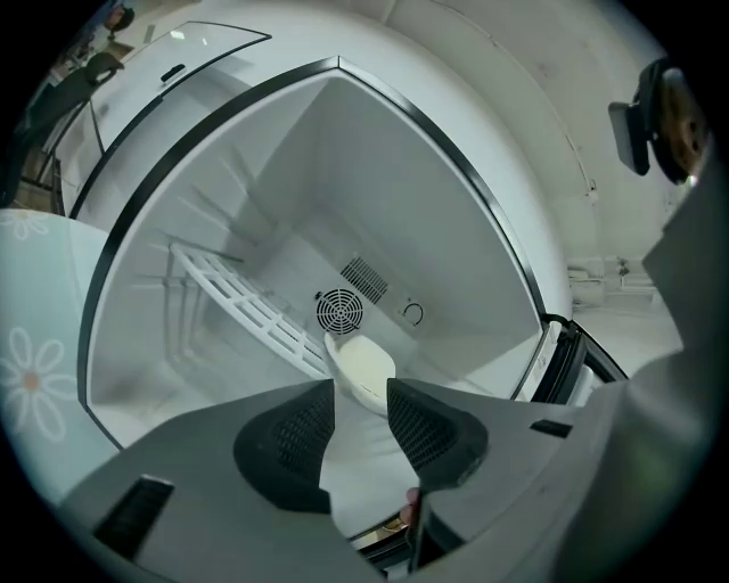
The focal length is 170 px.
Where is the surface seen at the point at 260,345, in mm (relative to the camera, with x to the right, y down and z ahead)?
(-180, 93, 263)

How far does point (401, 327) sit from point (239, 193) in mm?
320

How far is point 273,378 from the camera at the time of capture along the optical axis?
0.27 meters

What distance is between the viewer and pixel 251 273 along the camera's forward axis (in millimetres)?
242

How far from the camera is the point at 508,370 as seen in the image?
168 millimetres

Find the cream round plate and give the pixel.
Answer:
(362, 368)

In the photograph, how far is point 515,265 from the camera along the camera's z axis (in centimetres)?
13.5

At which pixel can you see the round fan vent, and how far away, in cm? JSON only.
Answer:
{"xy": [338, 309], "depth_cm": 28.7}

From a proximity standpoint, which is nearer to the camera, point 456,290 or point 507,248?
point 507,248

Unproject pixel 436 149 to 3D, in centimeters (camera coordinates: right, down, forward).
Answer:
(5.6, -11.1, 10.5)

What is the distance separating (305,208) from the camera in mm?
262

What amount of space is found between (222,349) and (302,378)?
0.15m

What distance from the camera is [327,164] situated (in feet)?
0.58

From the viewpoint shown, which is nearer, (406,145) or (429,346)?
(406,145)

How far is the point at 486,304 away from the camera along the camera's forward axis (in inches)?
8.06

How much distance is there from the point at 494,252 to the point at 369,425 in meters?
0.34

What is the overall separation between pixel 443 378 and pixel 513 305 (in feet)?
0.48

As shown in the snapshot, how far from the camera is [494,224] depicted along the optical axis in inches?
4.88

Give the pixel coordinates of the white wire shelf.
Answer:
(245, 302)

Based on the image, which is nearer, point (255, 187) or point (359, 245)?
point (255, 187)
